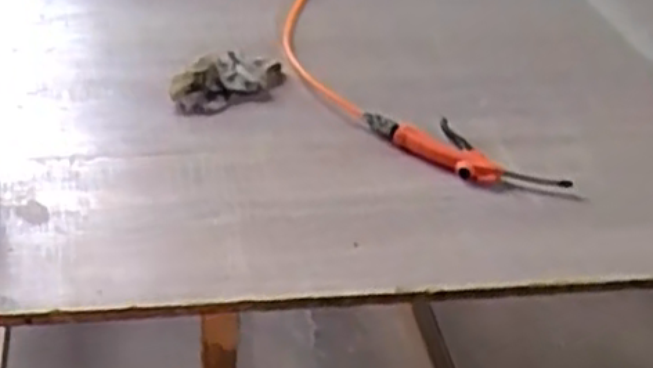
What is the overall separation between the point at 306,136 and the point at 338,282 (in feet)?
0.96

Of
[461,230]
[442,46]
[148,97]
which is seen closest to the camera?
[461,230]

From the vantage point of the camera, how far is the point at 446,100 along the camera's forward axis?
135.5 centimetres

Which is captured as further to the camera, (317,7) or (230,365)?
(317,7)

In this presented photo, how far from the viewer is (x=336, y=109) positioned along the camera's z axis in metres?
1.29

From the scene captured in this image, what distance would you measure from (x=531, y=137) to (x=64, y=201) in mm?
657

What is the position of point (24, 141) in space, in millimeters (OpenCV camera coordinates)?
(-398, -56, 1177)

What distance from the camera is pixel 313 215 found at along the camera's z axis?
109.1cm

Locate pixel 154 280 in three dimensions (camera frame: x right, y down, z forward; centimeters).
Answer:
(-18.5, 10.3, 97.0)

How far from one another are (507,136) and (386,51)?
0.23m

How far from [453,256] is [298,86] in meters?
0.41

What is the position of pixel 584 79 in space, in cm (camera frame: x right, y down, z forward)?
(38.7, -15.7, 140.6)

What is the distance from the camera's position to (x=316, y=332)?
5.974 feet

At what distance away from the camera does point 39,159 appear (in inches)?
44.25

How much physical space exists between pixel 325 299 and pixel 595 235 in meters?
0.34

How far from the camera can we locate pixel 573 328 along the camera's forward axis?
2.10 metres

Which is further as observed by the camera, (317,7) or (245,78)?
(317,7)

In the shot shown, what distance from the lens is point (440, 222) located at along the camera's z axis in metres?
1.10

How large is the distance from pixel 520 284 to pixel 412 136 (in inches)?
10.73

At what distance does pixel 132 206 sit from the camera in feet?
3.52

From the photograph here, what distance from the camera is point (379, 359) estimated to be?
1838 mm

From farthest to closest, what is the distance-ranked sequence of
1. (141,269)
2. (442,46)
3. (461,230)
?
(442,46) > (461,230) > (141,269)

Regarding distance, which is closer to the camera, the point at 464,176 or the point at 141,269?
the point at 141,269
